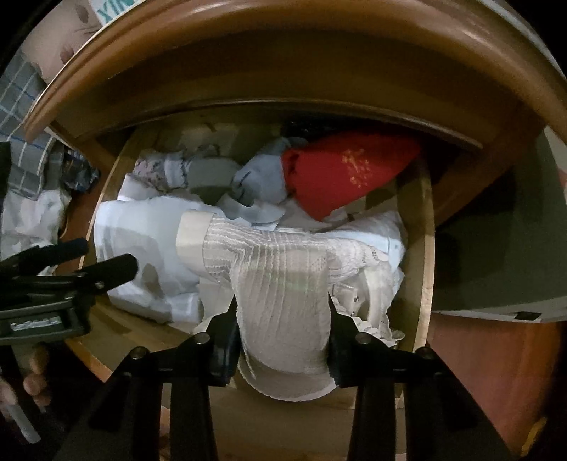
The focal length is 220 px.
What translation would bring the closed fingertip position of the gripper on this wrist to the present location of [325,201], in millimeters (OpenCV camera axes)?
(35, -69, 49)

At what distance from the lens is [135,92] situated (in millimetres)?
95

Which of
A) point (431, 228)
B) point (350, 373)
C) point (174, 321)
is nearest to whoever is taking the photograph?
point (350, 373)

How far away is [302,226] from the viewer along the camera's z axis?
199 millimetres

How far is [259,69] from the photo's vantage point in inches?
3.23

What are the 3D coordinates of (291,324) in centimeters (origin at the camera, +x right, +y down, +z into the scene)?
(0.4, 3.6, 9.0)

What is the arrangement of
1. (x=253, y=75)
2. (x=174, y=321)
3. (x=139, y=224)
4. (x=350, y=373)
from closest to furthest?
(x=350, y=373) → (x=253, y=75) → (x=139, y=224) → (x=174, y=321)

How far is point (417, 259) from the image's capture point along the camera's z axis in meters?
0.149

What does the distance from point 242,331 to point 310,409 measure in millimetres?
84

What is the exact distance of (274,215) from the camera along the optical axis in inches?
7.27

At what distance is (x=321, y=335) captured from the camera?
87 mm

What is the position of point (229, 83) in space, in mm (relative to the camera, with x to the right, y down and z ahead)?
(-28, -84, 93)

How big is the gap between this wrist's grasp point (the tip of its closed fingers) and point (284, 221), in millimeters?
87

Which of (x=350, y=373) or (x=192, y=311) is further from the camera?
(x=192, y=311)

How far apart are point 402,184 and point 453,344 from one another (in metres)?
0.445

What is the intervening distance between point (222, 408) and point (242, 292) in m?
0.080

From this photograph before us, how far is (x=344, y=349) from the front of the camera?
0.075 m

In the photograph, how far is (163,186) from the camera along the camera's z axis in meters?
0.241

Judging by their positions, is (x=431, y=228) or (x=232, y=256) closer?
(x=232, y=256)

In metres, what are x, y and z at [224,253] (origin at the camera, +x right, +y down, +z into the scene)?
(-0.030, 0.006, 0.112)

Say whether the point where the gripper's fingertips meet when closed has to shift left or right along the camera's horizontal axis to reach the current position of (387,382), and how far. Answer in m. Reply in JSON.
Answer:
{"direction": "right", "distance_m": 0.032}

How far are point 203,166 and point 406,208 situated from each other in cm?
21.7

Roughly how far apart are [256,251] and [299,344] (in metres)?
0.049

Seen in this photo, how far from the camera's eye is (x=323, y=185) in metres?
0.171

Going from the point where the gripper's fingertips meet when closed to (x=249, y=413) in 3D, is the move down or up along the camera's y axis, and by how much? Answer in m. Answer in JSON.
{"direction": "down", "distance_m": 0.066}

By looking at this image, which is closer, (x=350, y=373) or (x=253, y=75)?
(x=350, y=373)

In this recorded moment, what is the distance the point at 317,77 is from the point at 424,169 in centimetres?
13.1
